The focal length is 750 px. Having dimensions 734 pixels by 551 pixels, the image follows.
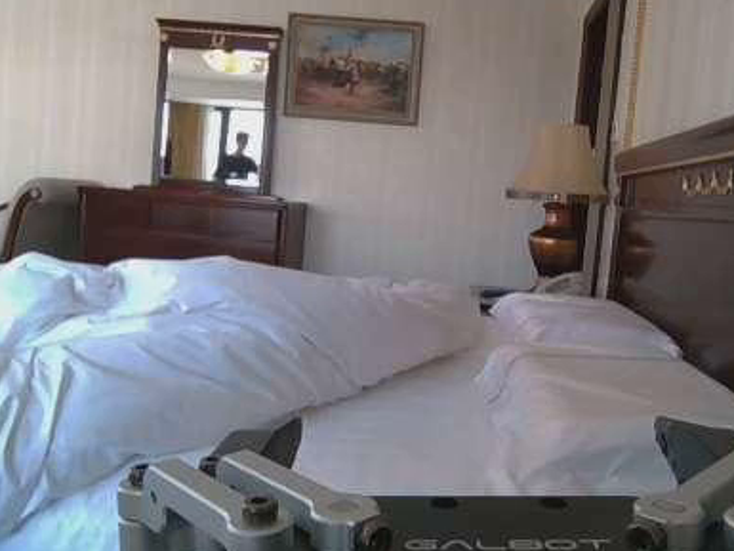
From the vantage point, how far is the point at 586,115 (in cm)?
413.1

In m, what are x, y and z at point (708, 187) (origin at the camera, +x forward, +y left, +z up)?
(1.642, -0.784, 0.202)

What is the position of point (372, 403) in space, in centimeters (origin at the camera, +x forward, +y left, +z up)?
(139.3, -1.3, -23.6)

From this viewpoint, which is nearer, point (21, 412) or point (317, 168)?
point (21, 412)

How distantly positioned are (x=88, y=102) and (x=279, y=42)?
1.218m

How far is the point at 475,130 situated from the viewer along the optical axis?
14.358 ft

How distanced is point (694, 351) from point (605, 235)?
4.939 feet

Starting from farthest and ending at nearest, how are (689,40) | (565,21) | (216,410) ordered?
(565,21) > (689,40) > (216,410)

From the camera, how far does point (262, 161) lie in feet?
14.833

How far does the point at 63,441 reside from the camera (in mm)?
955

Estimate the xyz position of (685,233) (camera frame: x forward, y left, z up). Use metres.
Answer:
(1.837, -0.814, 0.107)

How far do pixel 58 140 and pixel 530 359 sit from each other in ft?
13.434

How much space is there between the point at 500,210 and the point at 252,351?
134.37 inches

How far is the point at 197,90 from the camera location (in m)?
4.522

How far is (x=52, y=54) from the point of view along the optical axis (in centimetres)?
466.3

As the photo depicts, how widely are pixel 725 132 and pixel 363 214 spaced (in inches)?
121.08

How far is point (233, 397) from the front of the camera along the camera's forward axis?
113.3 centimetres

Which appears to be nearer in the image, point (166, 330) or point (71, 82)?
point (166, 330)

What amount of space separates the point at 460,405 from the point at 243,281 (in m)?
0.490

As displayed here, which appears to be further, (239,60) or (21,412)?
(239,60)

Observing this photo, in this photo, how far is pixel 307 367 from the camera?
4.063 ft

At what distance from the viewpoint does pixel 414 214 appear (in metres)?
4.473

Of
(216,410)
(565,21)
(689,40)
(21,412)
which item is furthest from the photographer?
(565,21)
